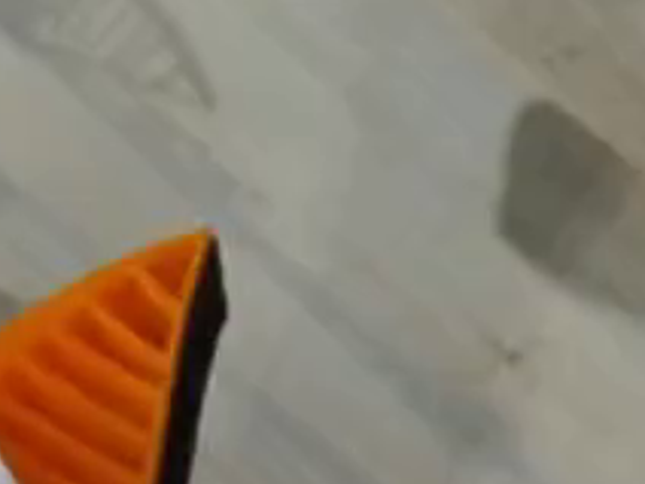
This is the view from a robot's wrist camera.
Prompt: In the actual world, point column 491, row 77 is how far from point column 296, row 193, in inches? Digits only.
Response: 3.0

Prompt: Please determine how far apart point column 582, row 439 and point column 324, row 56 are. Answer in inches. Digits only.
Response: 5.5

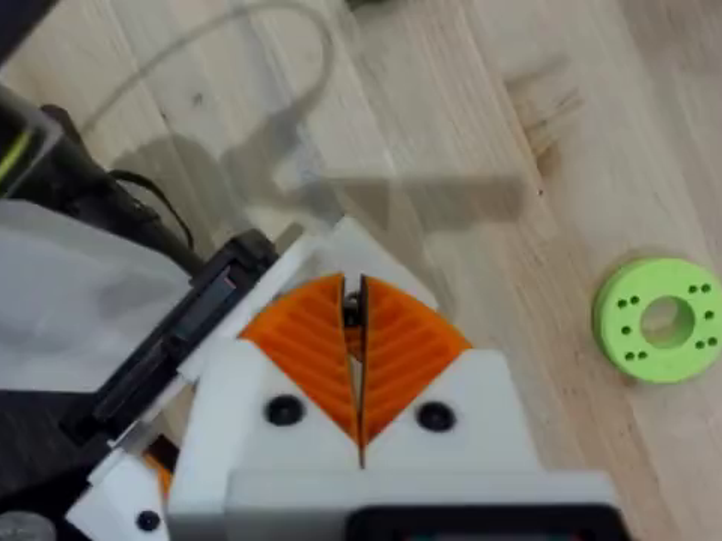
Prompt: In the actual world, point column 23, row 157 is how far from point column 128, row 139, in inches? Digits only.
Response: 11.7

Prompt: Please determine how far apart point column 682, row 256 and the disc at column 661, row 317 are. Answer in inches. Digits only.
Response: 1.8

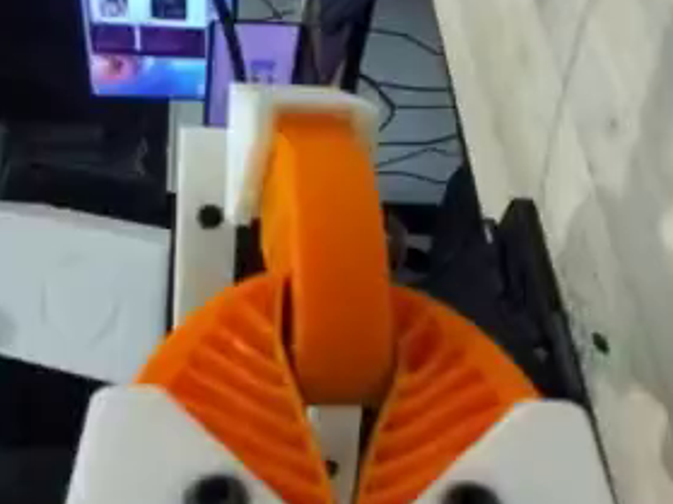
Prompt: In the actual world, point column 575, row 239 is how far from point column 194, row 25, in inches? Digits only.
Response: 82.9

Prompt: Please determine how far apart point column 25, row 403 and point column 500, row 283 are. Answer in inches. Digits only.
Response: 107.0

